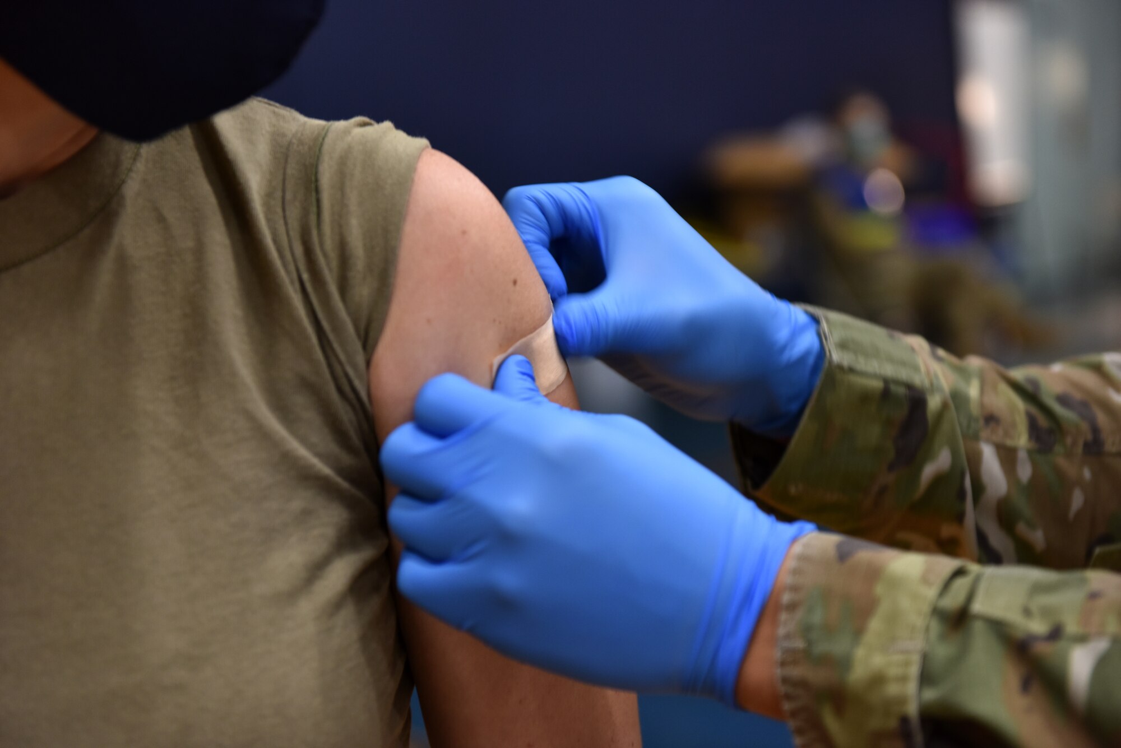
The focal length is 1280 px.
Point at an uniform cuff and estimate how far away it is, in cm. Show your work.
Pixel: (849, 431)
Edge pixels: (787, 514), (912, 348)
Span in pixels = √((912 - 787)² + (514 - 348)²) = 208 px
Physical span ≈ 9.9 cm
Distance from the camera = focal length · physical span / span in pixels = 1280 · 9.9 / 208 = 60.9 cm
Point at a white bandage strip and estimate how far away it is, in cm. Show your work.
Pixel: (539, 357)
Edge pixels: (517, 342), (564, 376)
Span in pixels = √((564 - 517)² + (376 - 342)²) = 58 px
Physical span ≈ 2.4 cm
Distance from the camera = focal length · physical span / span in pixels = 1280 · 2.4 / 58 = 53.0 cm
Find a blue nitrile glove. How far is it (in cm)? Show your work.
Pixel: (576, 538)
Edge pixels: (384, 444), (754, 625)
Span in pixels = √((754 - 384)² + (625 - 444)²) = 412 px
Physical span ≈ 15.2 cm
Distance from the camera = focal length · physical span / span in pixels = 1280 · 15.2 / 412 = 47.2 cm
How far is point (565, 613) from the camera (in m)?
0.464
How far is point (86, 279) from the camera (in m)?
0.443
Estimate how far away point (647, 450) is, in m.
0.487
